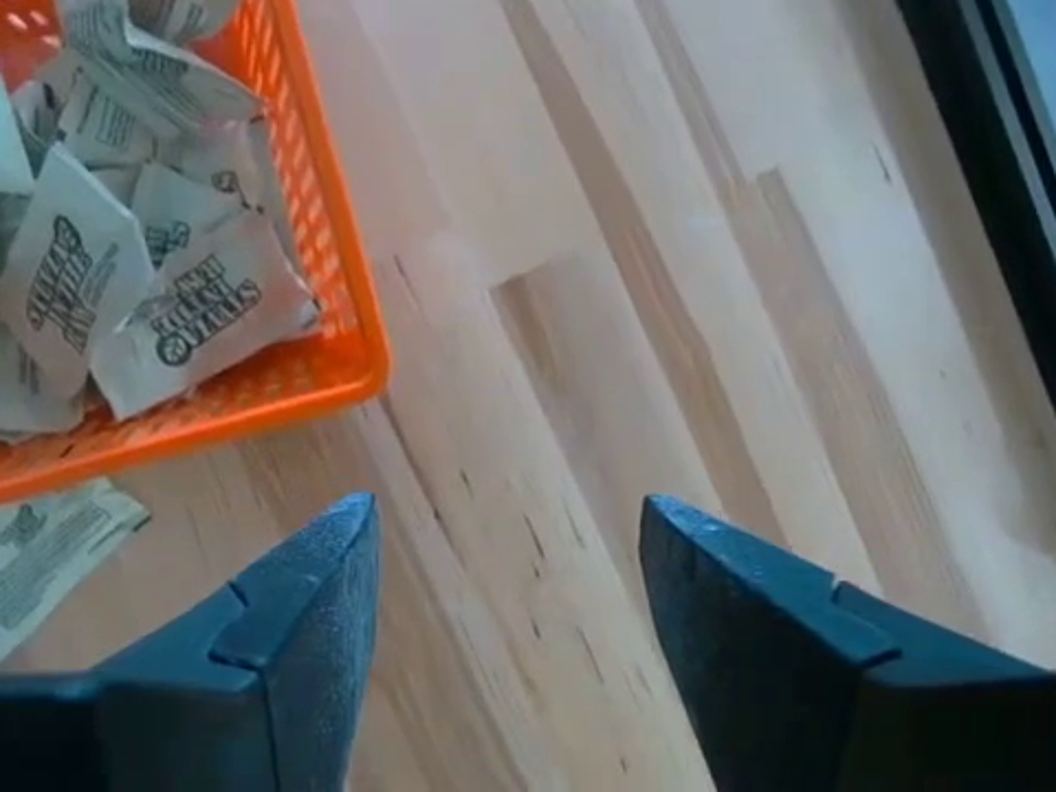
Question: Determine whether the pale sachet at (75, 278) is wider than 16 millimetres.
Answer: Yes.

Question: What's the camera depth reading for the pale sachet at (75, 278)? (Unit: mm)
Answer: Approximately 171 millimetres.

